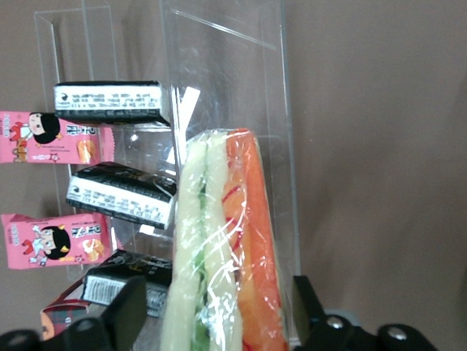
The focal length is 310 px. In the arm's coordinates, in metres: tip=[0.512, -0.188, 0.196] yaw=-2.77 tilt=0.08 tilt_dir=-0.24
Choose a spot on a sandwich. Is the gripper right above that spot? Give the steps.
Sandwich: pixel (222, 250)
Spot straight below the gripper: (221, 284)
Gap right in the image ≈ 0.003 m
Gap up in the image ≈ 0.020 m
Image right, in the arm's axes = (cos(yaw), sin(yaw)) = (cos(-2.77), sin(-2.77)) = (-0.932, -0.363)
Image up, in the arm's axes = (-sin(yaw), cos(yaw)) = (0.363, -0.932)
Move = gap right * image right + gap up * image up = 0.003 * (-0.932, -0.363) + 0.020 * (0.363, -0.932) = (0.004, -0.020) m
Goal = tip + move = (0.512, -0.188) + (0.004, -0.020) = (0.516, -0.208) m
Distance to move = sqrt(0.004^2 + (-0.020)^2) = 0.02040 m
Lined up (within 0.02 m)? 0.02040 >= 0.02, so no
